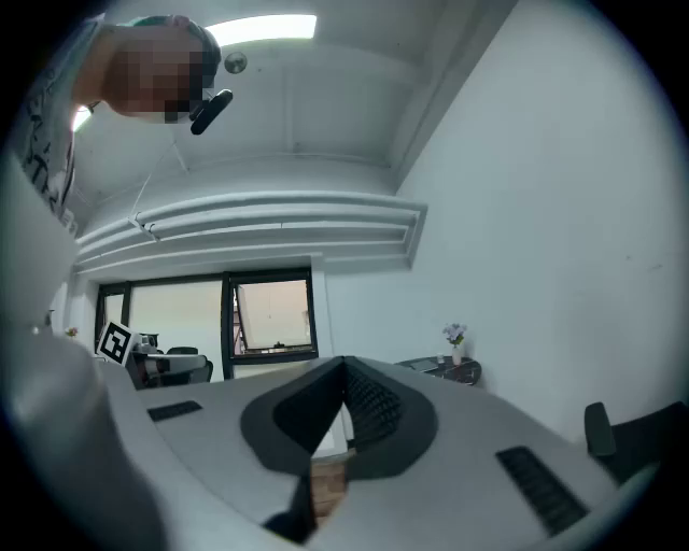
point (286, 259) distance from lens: 149 cm.
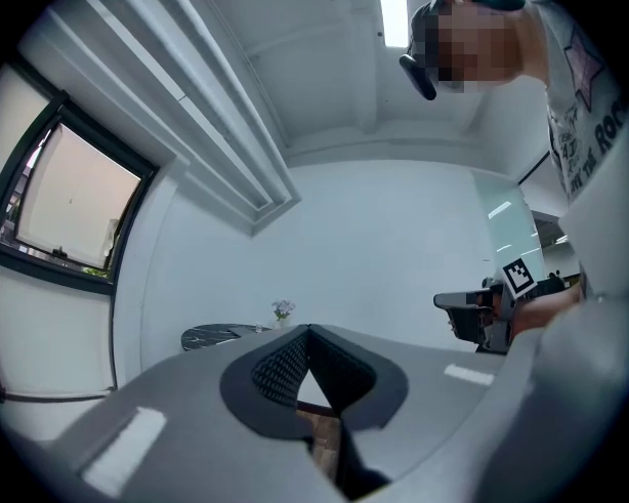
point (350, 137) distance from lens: 197 cm.
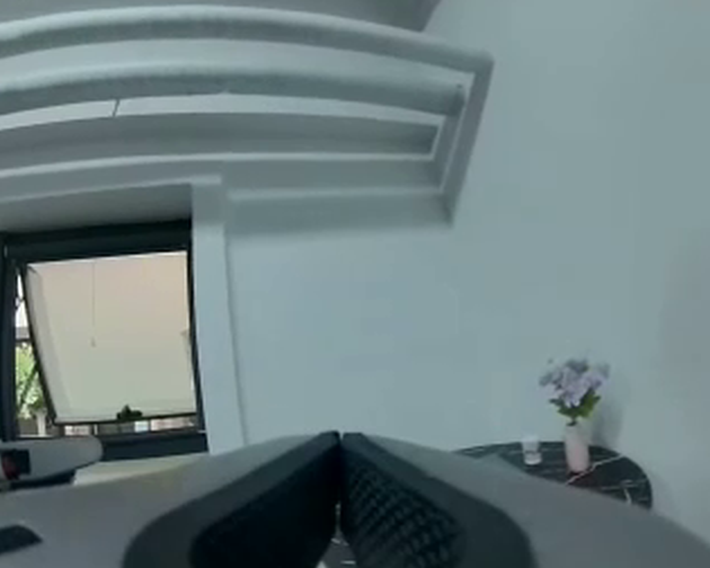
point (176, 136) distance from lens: 117 cm.
